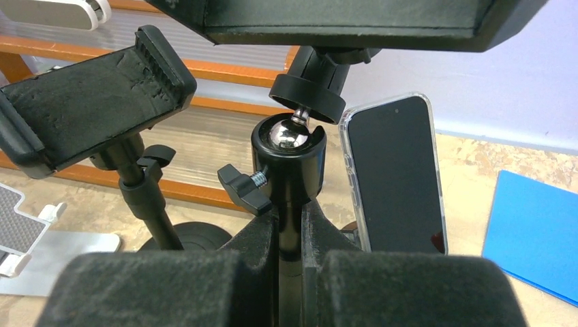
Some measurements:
depth to the point at (450, 126): 47.0 centimeters
distance camera to the point at (482, 117): 45.1 centimeters
closest to lens, the point at (85, 247) or the point at (405, 127): The point at (405, 127)
camera depth of the point at (261, 24): 7.7 centimeters
the point at (144, 233) z distance from camera: 32.2 centimeters
range the point at (63, 180) to the point at (405, 127): 40.3 centimeters
viewer distance to the point at (63, 180): 36.7 centimeters
distance the point at (144, 233) to the point at (482, 117): 49.5 centimeters
